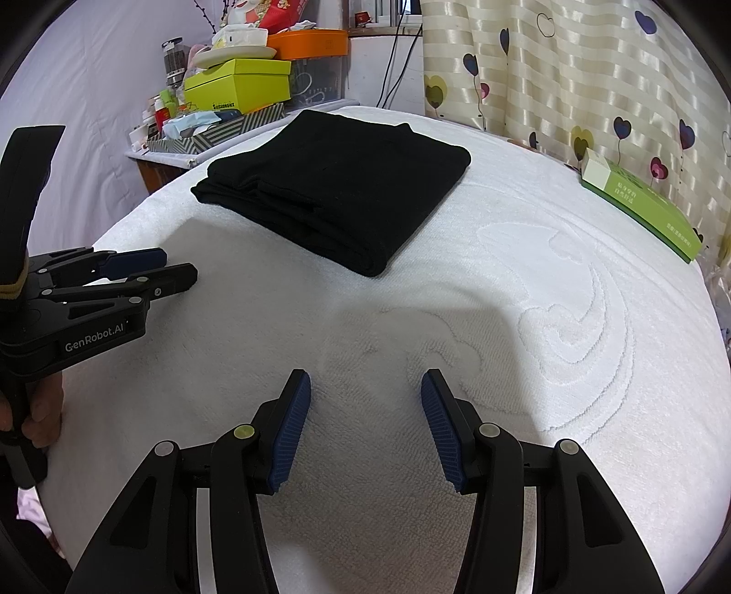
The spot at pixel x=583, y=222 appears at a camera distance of 20.9 cm.
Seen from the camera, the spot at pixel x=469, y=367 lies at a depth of 12.4 cm.
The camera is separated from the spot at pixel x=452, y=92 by 37.7 cm.
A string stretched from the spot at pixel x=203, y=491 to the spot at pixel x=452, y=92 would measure 59.3 cm.
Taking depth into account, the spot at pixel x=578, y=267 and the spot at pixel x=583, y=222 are 8.9 cm apart.
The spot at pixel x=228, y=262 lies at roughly 17.9 cm from the camera.
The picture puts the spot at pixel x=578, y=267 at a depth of 16.7 cm.
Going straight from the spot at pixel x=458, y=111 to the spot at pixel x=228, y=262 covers 48.0 cm.
